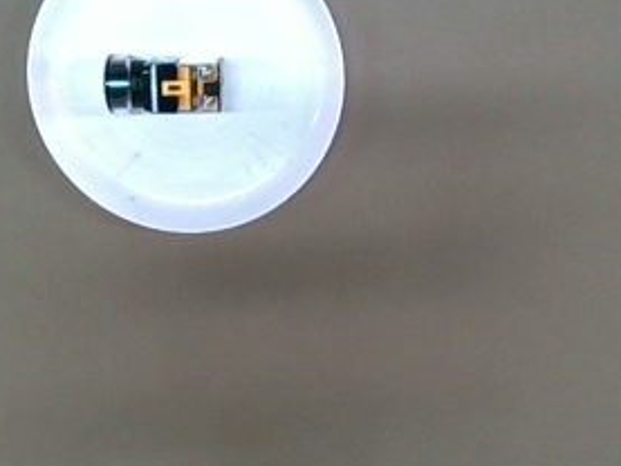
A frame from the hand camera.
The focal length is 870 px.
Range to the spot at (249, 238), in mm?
approximately 554 mm
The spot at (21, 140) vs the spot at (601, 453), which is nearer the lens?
the spot at (21, 140)
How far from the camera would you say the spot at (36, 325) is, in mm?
approximately 565 mm
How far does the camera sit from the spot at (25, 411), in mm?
approximately 583 mm
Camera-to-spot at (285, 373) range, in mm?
approximately 582 mm
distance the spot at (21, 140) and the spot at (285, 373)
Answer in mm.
approximately 227 mm
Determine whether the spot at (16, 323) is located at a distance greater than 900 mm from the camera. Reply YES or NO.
NO
